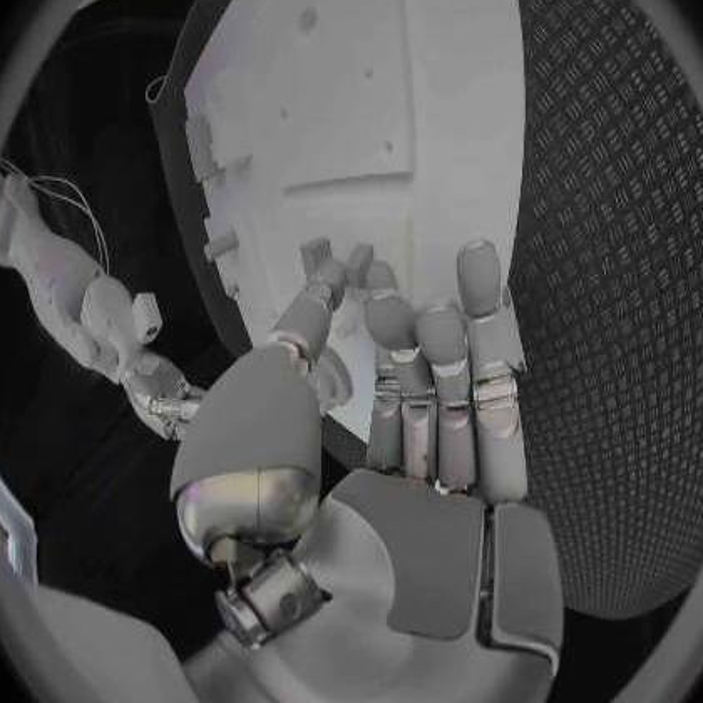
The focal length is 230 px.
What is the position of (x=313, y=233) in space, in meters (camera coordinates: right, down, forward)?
(-0.028, -0.069, 0.155)

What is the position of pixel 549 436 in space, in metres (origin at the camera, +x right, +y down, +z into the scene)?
(0.131, 0.047, 0.111)

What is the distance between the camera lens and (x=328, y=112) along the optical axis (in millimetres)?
100

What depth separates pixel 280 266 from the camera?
0.698 feet

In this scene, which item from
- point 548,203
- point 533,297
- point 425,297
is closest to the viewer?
point 548,203

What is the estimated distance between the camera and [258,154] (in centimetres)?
15.8

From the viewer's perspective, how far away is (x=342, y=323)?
6.72 inches

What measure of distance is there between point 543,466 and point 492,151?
0.555 ft

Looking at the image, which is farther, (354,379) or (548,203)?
(354,379)

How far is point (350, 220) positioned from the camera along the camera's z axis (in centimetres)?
12.6

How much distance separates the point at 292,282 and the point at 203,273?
43.7cm

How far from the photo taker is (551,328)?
0.089 metres

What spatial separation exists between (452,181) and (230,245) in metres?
0.227

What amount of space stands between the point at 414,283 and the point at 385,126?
72 millimetres

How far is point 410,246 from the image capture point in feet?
0.377

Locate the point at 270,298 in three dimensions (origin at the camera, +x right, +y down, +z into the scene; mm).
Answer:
(-97, -50, 257)

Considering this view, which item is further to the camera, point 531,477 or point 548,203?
point 531,477

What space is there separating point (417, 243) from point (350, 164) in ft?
0.170

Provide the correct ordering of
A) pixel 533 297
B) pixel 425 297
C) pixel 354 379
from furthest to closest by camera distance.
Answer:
1. pixel 354 379
2. pixel 425 297
3. pixel 533 297

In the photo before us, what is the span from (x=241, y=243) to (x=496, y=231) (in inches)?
9.47

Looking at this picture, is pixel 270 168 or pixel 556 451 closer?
pixel 556 451

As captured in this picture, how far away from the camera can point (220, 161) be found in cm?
17.3

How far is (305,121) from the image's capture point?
0.365 ft
